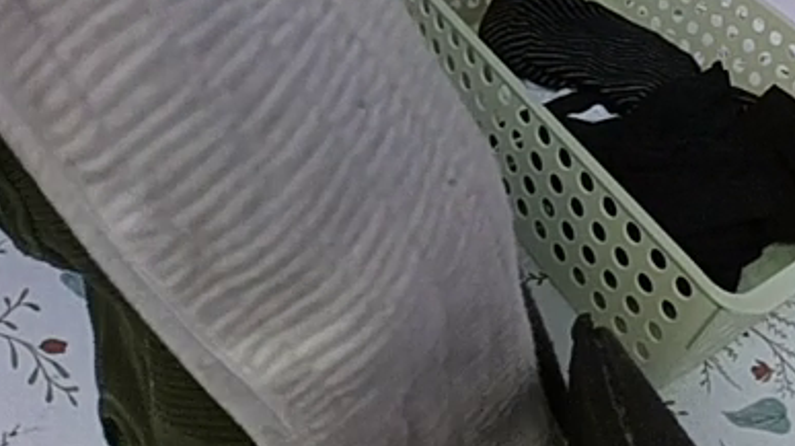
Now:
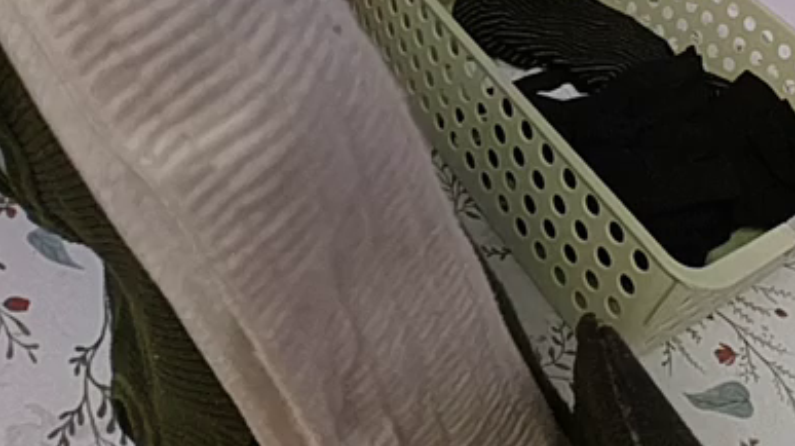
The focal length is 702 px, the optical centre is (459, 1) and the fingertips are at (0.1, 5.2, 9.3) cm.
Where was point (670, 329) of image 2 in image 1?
[709, 350]
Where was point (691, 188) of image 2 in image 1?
[724, 207]
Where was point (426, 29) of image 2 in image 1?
[457, 56]
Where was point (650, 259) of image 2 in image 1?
[693, 286]
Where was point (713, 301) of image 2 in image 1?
[751, 320]
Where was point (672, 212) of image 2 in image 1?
[707, 232]
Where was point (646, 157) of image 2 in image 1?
[680, 178]
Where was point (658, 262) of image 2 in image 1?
[701, 288]
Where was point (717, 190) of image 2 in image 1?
[751, 208]
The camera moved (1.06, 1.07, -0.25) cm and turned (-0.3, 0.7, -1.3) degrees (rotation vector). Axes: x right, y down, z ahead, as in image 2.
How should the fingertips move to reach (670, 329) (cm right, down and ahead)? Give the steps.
Match in image 1: (709, 350)
Lens distortion: too large to triangulate
Depth by eye ≈ 26.3 cm
Right of the camera ≈ 8.9 cm
Down from the camera ≈ 13.7 cm
From the fingertips = (right, down, depth) − fingertips = (8.9, 13.7, 26.3) − (0.1, 5.2, 9.3) = (8.8, 8.5, 17.0) cm
Is that point where the fingertips would close? no
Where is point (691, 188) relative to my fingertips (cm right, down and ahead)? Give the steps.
Match in image 1: (724, 207)
Lens distortion: too large to triangulate
Depth by eye ≈ 31.0 cm
Right of the camera ≈ 10.9 cm
Down from the camera ≈ 8.8 cm
From the fingertips = (right, down, depth) − fingertips = (10.9, 8.8, 31.0) − (0.1, 5.2, 9.3) = (10.8, 3.6, 21.7) cm
Is that point where the fingertips would close? no
